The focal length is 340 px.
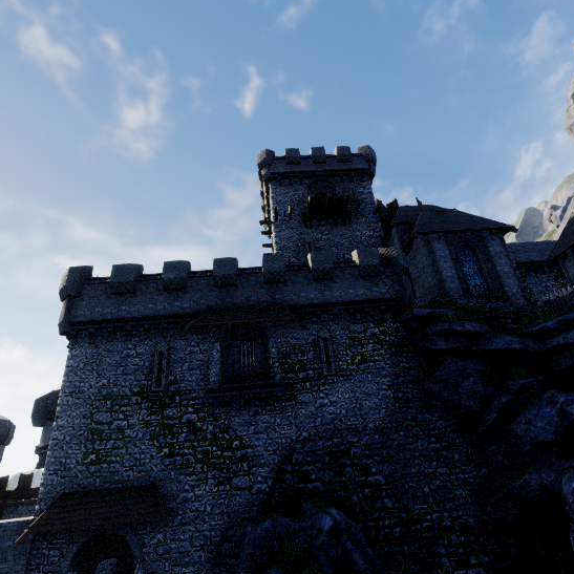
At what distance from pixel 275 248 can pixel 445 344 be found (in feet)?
52.4

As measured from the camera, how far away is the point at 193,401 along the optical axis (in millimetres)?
18234

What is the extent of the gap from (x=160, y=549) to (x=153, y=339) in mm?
9902

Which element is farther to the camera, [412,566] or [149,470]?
[149,470]

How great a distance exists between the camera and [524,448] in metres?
14.9

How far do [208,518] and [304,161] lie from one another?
2903cm

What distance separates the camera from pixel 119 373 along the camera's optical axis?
18864 millimetres

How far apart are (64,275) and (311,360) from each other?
15690 mm

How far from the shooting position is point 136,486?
54.4 ft

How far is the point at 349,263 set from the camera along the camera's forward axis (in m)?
21.4

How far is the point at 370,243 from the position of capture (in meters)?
29.1

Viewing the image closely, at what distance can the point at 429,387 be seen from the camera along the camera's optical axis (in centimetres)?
1808

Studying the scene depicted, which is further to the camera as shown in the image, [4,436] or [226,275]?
[4,436]

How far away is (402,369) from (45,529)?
18.3 m

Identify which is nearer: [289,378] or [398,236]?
[289,378]

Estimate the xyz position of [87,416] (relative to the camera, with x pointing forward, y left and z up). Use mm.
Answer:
(17942, 10284, -6651)

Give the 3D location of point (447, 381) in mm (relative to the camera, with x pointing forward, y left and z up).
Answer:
(17861, -8689, -5080)

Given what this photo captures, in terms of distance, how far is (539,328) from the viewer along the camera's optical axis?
16.8 meters

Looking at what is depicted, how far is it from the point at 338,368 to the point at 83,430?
13.6 m

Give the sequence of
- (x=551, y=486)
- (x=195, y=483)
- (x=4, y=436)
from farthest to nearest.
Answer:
(x=4, y=436) → (x=195, y=483) → (x=551, y=486)

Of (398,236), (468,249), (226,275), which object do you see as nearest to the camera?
(226,275)

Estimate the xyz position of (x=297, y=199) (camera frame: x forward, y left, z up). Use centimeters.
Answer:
(3118, -101, 816)

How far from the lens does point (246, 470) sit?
1682 cm
